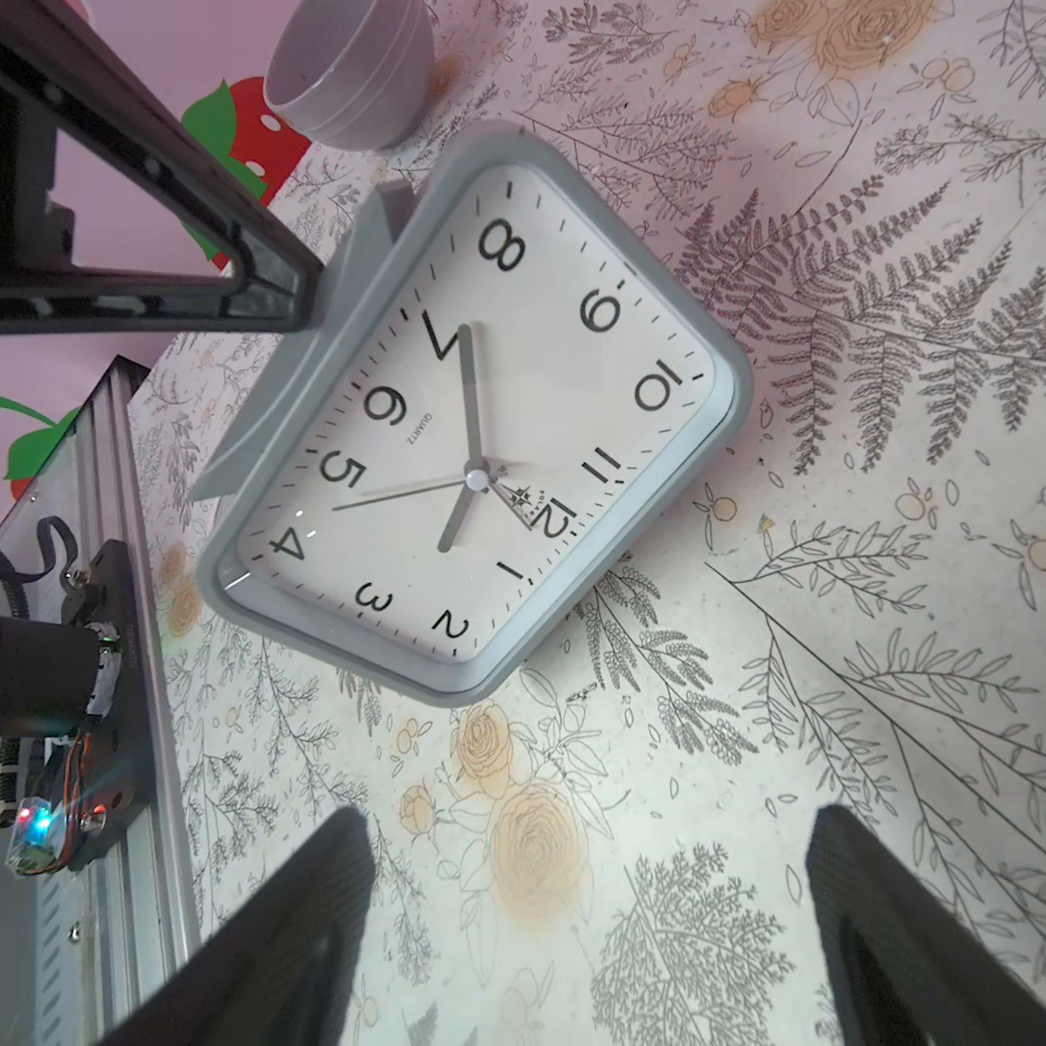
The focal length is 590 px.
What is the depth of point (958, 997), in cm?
6.0
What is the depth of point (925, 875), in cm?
14.7
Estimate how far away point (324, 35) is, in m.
0.388
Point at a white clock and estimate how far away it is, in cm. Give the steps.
Pixel: (462, 441)
Opposite edges: (256, 631), (629, 231)
Size in the image = √((629 - 256)² + (631 - 231)²) = 547 px
True size ≈ 13.8 cm
Distance from the camera = focal length · true size / size in the image = 590 · 13.8 / 547 = 14.9 cm
